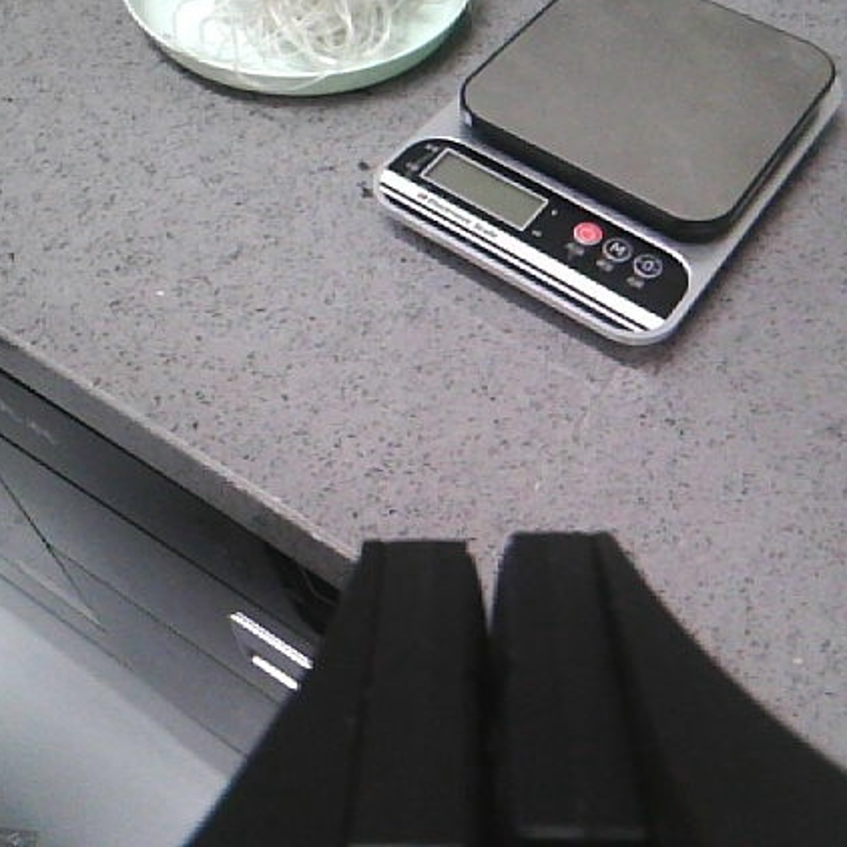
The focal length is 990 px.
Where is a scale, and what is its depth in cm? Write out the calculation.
Pixel: (599, 165)
Edges: (498, 52), (743, 233)
Size in the image = sqrt((743 - 498)^2 + (233 - 52)^2) = 305 px
True size: about 14.1 cm
Distance = focal length * true size / size in the image = 990 * 14.1 / 305 = 45.8 cm
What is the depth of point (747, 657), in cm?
33.4
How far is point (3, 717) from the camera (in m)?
1.113
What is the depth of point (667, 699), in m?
0.089
